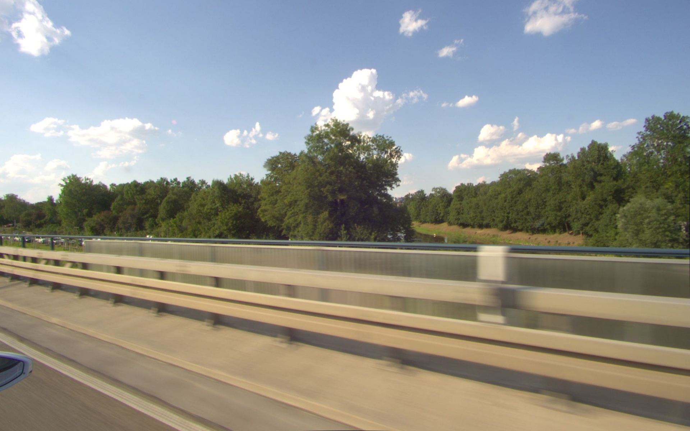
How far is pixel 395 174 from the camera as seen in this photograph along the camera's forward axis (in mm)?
67500

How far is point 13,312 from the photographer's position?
622 centimetres

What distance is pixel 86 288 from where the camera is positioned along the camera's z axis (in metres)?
6.88

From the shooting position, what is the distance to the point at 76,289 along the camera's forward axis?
753 centimetres

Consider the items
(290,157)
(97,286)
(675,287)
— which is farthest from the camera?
(290,157)

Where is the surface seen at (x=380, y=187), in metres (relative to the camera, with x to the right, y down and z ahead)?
(5.24, -5.02, 53.26)

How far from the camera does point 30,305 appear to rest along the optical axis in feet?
20.8

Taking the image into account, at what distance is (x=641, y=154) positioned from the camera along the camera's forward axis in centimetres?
7739

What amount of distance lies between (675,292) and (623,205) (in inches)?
3599

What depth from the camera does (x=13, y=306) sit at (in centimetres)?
659

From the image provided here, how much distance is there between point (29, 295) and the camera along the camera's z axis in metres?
7.19

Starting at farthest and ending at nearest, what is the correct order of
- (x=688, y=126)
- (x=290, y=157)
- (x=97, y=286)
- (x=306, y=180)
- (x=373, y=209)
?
1. (x=688, y=126)
2. (x=290, y=157)
3. (x=373, y=209)
4. (x=306, y=180)
5. (x=97, y=286)

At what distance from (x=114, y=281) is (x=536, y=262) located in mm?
6086

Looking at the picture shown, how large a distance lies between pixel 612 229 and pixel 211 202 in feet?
274

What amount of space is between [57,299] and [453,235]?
30.5m

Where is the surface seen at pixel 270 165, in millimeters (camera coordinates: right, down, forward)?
(-12803, -9328, 60120)

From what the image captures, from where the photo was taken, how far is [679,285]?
116 inches

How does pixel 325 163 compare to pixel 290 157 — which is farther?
pixel 290 157

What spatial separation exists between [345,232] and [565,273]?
3988 cm

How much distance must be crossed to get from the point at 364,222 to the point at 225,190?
3919 cm

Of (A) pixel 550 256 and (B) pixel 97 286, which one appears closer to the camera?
(A) pixel 550 256

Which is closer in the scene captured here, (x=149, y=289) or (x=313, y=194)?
(x=149, y=289)

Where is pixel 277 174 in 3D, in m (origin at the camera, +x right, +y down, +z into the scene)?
(-11.54, -7.72, 59.60)
